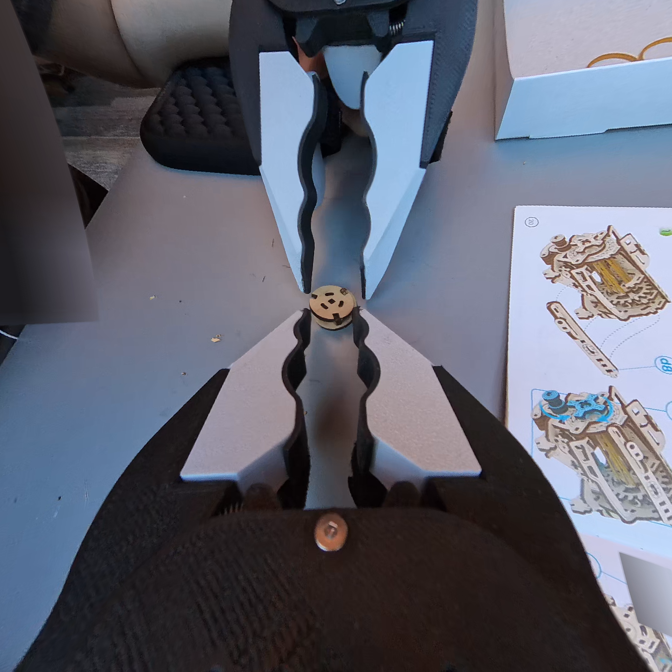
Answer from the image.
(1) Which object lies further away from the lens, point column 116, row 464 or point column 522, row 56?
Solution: point column 522, row 56
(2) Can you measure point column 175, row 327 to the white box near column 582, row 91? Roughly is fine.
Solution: 264 millimetres
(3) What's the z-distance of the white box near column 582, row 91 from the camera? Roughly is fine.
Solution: 145 millimetres
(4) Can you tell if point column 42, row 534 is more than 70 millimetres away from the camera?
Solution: yes
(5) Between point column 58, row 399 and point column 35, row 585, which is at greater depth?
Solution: point column 58, row 399
